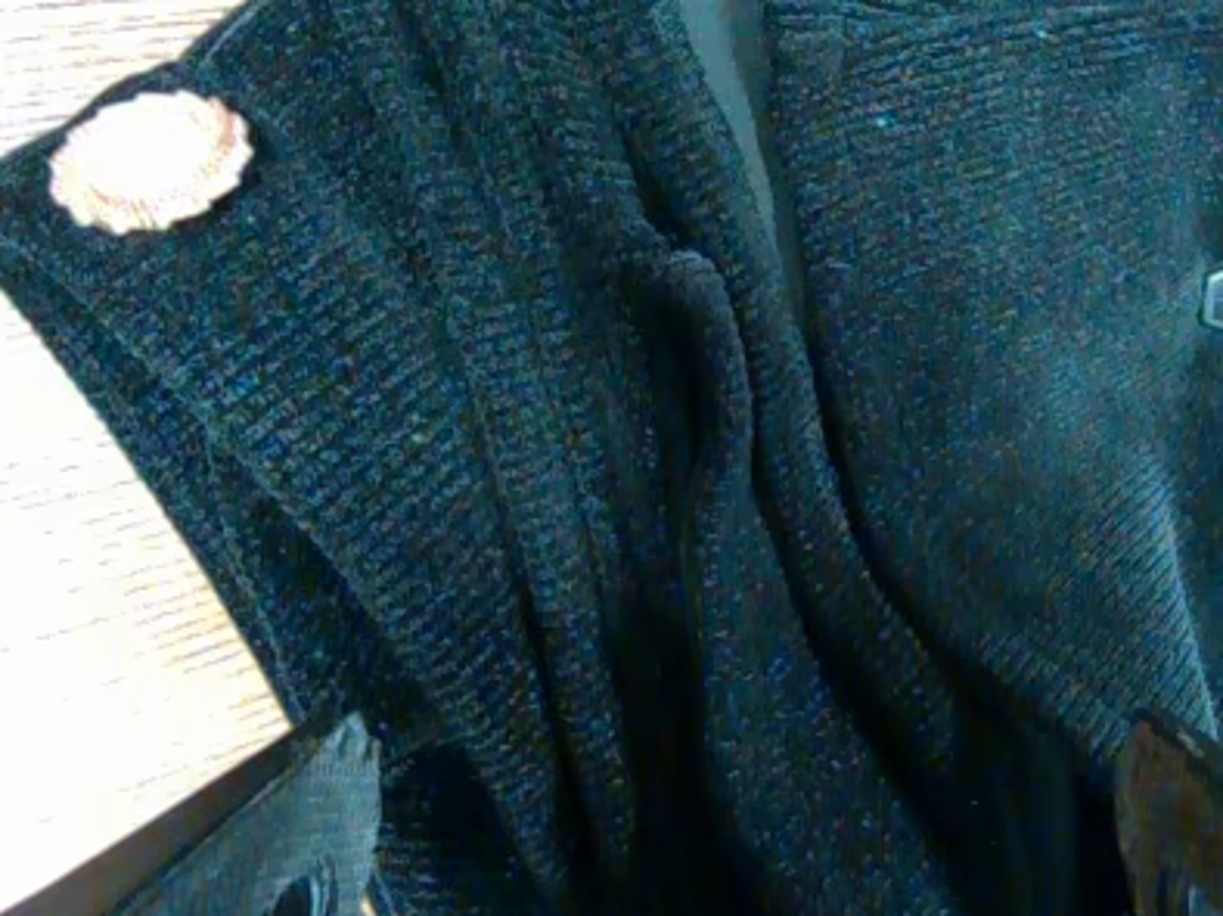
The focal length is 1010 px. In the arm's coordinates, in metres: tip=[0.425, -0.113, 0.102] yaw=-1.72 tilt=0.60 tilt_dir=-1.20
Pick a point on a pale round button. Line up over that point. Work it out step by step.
Pale round button: at (150, 159)
Going straight down, the gripper lands at: (494, 533)
Offset right in the image ≈ -0.044 m
Offset up in the image ≈ 0.058 m
Image right, in the arm's axes = (cos(yaw), sin(yaw)) = (cos(-1.72), sin(-1.72)) = (-0.149, -0.989)
Image up, in the arm's axes = (-sin(yaw), cos(yaw)) = (0.989, -0.149)
Move = offset right × image right + offset up × image up = -0.044 × (-0.149, -0.989) + 0.058 × (0.989, -0.149) = (0.064, 0.035) m
New position = tip + move = (0.425, -0.113) + (0.064, 0.035) = (0.489, -0.078) m
Distance to move = √(0.064² + 0.035²) = 0.073 m
Lined up to begin with (within 0.02 m)? 0.073 ≥ 0.02, so no
